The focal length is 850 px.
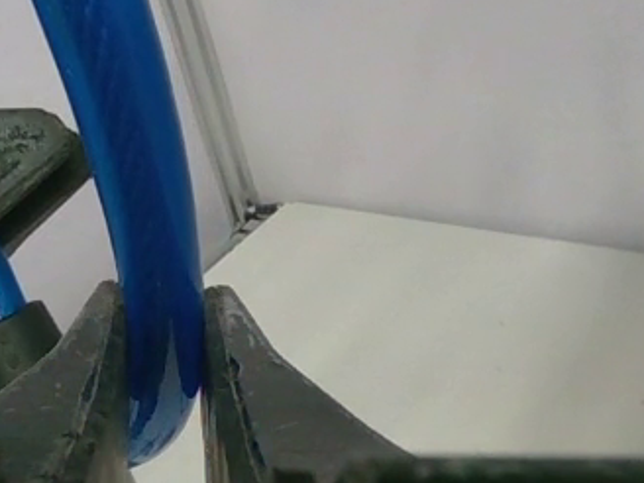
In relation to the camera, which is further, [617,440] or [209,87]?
[209,87]

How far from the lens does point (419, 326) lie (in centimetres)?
75.9

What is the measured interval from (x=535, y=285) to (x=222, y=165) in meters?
0.402

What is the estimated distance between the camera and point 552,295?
2.502 ft

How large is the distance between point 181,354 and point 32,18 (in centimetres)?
73.7

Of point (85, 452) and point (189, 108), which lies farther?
point (189, 108)

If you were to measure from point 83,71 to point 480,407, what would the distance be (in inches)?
24.02

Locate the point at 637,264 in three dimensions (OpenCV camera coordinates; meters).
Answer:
(0.261, 0.018, 0.774)

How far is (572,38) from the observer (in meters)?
0.721

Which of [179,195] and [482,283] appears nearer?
[179,195]

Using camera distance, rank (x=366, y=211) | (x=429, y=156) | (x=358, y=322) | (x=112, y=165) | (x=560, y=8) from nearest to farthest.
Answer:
(x=112, y=165)
(x=560, y=8)
(x=358, y=322)
(x=429, y=156)
(x=366, y=211)

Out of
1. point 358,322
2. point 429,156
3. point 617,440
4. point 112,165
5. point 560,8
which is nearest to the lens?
point 112,165

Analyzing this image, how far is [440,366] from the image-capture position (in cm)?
71.1

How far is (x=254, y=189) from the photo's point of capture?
1.035 m

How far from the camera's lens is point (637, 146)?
2.441 ft

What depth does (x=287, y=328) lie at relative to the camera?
796 mm

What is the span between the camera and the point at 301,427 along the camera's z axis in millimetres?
86

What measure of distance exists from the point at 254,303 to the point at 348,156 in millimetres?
197

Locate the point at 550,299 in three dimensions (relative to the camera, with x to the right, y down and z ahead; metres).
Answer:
(0.186, 0.048, 0.755)

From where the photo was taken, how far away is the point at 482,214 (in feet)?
2.848

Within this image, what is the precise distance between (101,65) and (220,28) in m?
0.860

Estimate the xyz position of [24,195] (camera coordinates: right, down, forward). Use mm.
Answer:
(-71, -11, 194)

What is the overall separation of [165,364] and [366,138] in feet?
2.580
